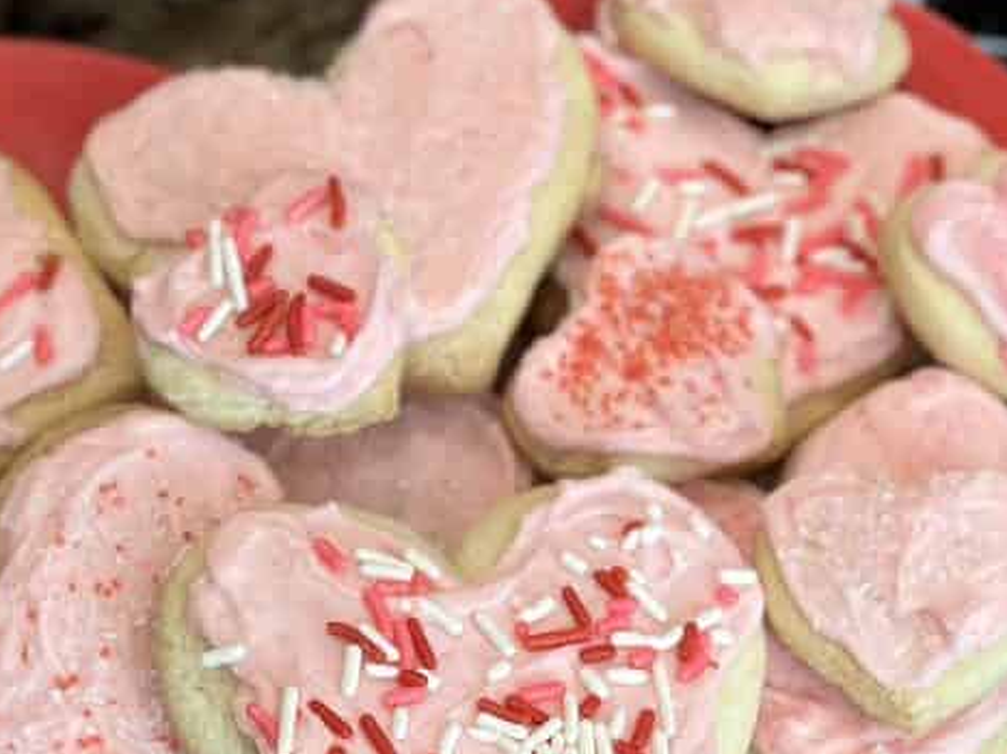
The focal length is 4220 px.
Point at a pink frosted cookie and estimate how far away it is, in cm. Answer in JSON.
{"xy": [476, 711], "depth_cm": 61.7}
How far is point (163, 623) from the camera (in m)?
0.628
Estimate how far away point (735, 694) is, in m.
0.626
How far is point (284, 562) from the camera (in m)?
0.625
